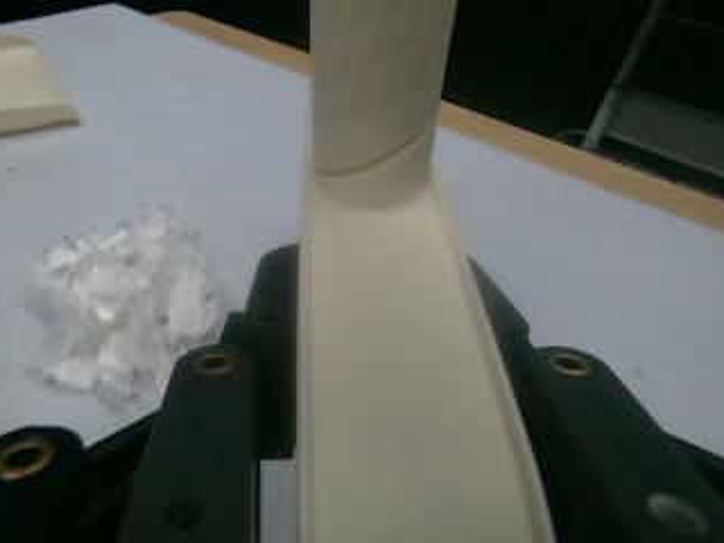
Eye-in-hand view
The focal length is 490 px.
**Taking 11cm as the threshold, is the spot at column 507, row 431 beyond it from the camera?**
No.

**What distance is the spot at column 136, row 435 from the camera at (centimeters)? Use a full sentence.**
The depth of the spot at column 136, row 435 is 6.8cm.

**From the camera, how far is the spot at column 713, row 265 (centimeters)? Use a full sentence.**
The distance between the lens and the spot at column 713, row 265 is 31.4cm.

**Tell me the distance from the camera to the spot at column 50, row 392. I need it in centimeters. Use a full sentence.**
Along the camera's viewing axis, the spot at column 50, row 392 is 18.8cm out.

